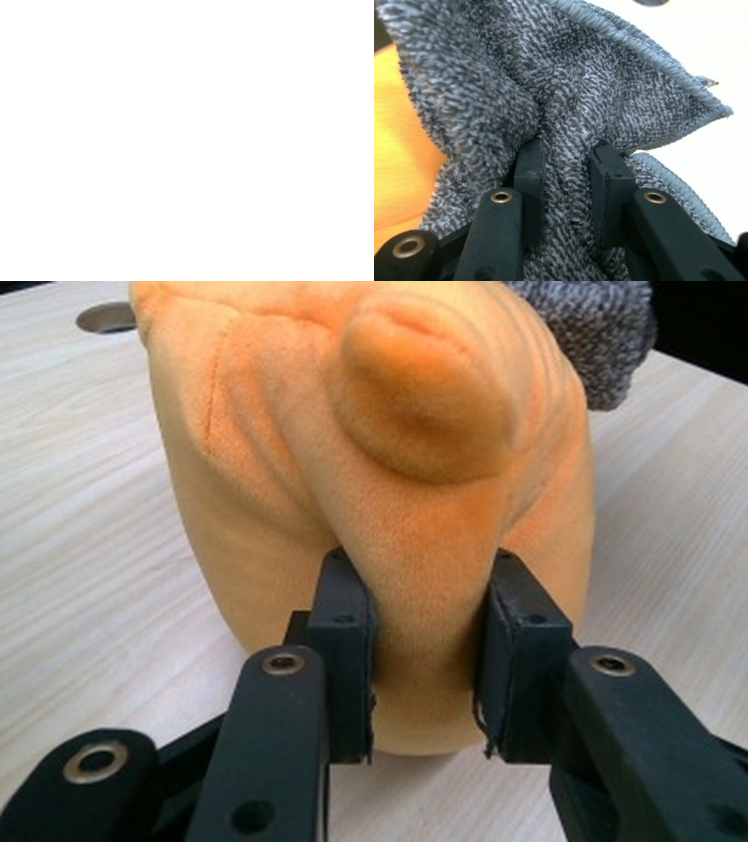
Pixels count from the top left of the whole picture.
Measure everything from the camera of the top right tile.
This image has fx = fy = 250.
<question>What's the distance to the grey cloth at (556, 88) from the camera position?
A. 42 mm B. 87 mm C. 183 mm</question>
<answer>B</answer>
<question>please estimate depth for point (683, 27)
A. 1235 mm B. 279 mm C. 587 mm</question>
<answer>B</answer>
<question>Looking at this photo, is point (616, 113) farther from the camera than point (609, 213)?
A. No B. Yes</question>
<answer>B</answer>
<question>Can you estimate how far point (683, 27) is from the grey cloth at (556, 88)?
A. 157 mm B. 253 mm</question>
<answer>B</answer>
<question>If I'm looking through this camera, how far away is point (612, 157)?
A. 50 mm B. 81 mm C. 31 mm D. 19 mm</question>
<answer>B</answer>
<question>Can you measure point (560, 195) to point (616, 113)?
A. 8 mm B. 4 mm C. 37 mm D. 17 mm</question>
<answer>C</answer>
